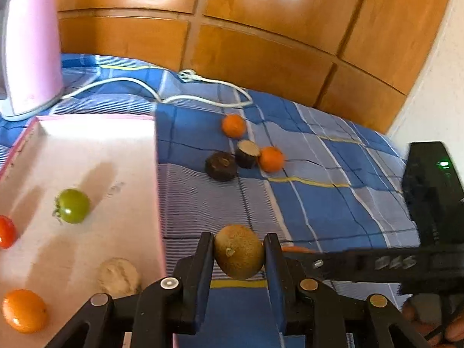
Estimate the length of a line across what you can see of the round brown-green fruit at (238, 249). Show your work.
True size ≈ 2.8 cm
Edge pixels: (238, 224), (238, 280)
Size in the image = 280 - 224 = 56 px
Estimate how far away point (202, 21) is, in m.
0.427
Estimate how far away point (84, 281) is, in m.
0.144
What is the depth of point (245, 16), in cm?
42.8
